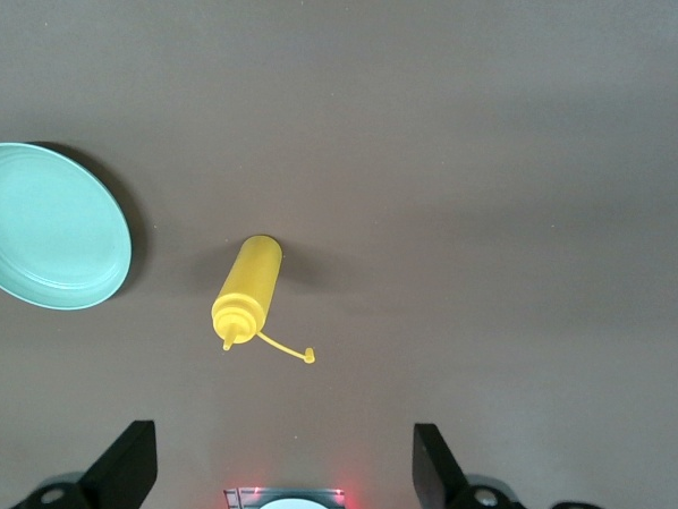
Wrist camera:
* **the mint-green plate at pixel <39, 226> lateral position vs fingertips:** left: 29 cm
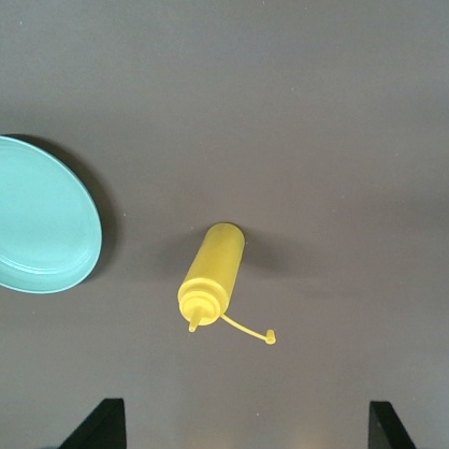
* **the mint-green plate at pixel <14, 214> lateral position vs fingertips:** left: 29 cm
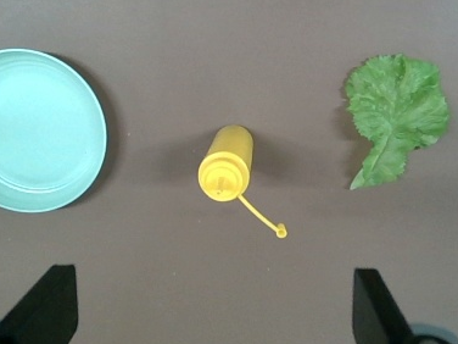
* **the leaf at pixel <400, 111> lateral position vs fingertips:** right: 19 cm
